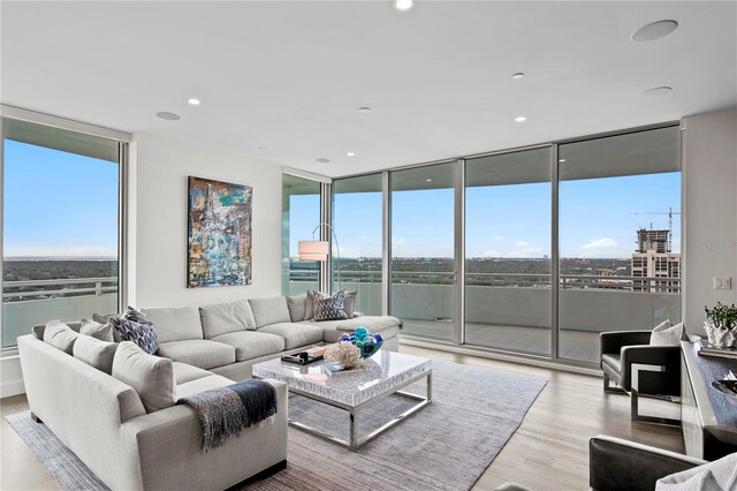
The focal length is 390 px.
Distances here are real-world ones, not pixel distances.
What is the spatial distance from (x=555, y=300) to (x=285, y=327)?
3.36 meters

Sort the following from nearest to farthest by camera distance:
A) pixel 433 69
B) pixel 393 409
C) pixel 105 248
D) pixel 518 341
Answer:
pixel 433 69
pixel 393 409
pixel 105 248
pixel 518 341

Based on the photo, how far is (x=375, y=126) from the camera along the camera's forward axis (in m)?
4.14

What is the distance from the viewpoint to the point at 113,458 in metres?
2.03

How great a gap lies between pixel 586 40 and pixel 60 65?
358 centimetres

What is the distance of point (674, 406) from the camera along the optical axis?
11.6ft

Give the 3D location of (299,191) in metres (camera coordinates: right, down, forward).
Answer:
(-1.16, -0.90, 6.63)

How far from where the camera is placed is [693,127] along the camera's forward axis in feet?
12.3

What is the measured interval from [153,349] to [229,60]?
251 cm

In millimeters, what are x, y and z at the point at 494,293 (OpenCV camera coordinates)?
(1774, 672, 5523)

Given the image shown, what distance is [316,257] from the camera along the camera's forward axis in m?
5.76

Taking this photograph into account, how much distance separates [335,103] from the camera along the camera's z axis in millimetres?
3504

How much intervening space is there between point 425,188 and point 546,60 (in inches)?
139

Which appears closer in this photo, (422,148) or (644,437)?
(644,437)

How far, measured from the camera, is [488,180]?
18.2 ft

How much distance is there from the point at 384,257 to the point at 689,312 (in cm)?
400

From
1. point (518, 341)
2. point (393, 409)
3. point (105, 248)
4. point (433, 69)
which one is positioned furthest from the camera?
point (518, 341)

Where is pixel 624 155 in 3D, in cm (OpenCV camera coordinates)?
(293, -103, 449)

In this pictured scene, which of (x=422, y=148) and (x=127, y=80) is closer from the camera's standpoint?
(x=127, y=80)

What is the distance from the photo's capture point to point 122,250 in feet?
14.8

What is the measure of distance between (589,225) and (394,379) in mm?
3214

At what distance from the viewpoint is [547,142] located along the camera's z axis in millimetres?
4816

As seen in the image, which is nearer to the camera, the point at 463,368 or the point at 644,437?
the point at 644,437
